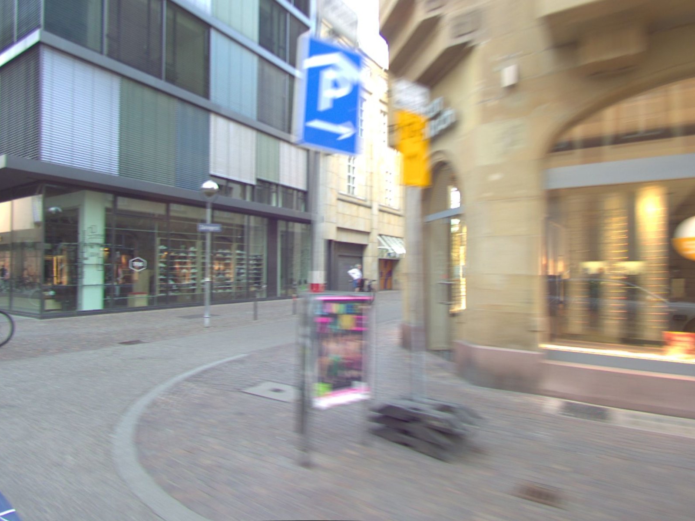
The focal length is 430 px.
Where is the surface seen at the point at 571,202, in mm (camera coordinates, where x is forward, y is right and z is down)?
(5510, 2716, -690)

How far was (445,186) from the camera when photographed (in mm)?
7716

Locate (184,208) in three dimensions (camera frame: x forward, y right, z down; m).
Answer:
(16.10, -6.22, -1.93)

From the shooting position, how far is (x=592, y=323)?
17.9 feet

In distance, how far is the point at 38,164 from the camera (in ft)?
35.2

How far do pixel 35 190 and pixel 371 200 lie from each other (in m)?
19.4

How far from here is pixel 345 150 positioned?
3.53 m

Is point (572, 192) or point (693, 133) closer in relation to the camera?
point (572, 192)

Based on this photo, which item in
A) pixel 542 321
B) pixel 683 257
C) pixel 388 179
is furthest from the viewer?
pixel 388 179

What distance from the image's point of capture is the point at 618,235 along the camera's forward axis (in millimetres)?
5439

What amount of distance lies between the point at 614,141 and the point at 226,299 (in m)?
16.3

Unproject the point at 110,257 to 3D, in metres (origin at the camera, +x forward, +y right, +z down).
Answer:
(13.63, -7.76, -0.10)

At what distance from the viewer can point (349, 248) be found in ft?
89.4

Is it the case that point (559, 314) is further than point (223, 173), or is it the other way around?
point (223, 173)

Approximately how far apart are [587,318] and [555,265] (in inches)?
28.5

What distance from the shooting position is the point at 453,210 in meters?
6.68

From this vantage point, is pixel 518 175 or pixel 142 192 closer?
pixel 518 175

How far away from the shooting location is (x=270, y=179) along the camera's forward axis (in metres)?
19.6

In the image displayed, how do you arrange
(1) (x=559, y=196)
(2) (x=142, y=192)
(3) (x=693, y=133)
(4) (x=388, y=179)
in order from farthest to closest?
1. (4) (x=388, y=179)
2. (2) (x=142, y=192)
3. (3) (x=693, y=133)
4. (1) (x=559, y=196)

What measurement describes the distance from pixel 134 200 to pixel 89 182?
2369 millimetres

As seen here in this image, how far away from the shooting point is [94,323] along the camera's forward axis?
1125cm

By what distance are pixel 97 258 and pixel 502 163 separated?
1250 cm

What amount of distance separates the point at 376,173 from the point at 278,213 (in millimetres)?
11659
